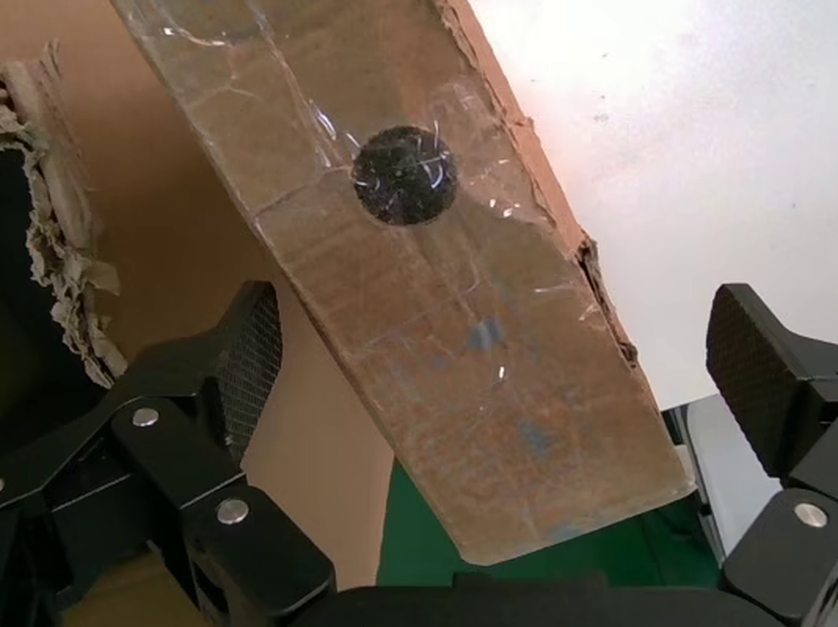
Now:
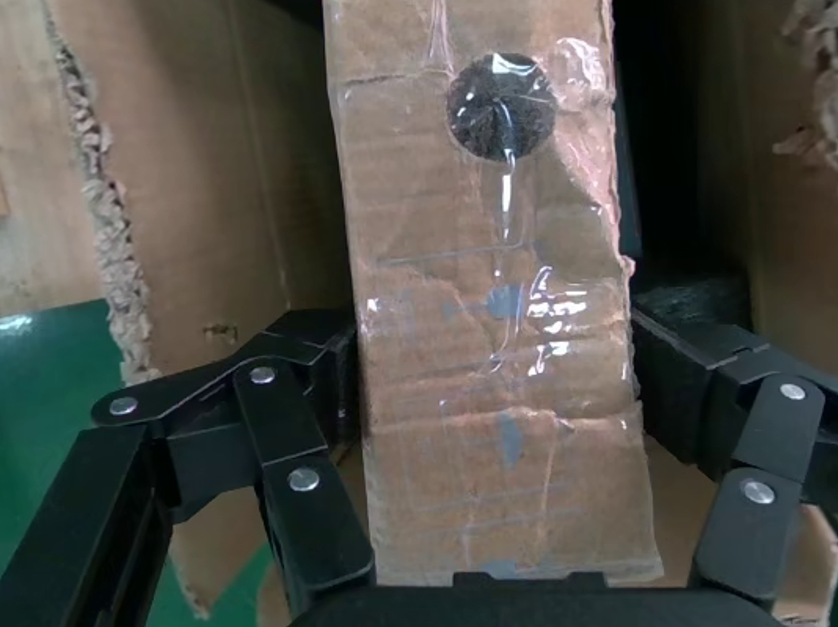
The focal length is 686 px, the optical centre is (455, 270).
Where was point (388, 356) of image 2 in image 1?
moved
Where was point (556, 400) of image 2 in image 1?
moved
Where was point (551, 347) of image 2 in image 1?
moved
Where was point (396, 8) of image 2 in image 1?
moved
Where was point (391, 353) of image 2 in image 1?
moved
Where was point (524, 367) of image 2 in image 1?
moved
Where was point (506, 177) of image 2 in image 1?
moved
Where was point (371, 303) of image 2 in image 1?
moved
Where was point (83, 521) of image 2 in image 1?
on the gripper
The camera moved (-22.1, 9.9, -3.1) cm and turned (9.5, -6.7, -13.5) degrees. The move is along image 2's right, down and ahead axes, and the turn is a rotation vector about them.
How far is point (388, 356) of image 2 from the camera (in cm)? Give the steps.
Match in image 1: it moved, so can't triangulate
Depth by eye ≈ 13.1 cm
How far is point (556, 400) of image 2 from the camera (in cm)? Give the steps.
Match in image 1: it moved, so can't triangulate
Depth by eye ≈ 13.0 cm
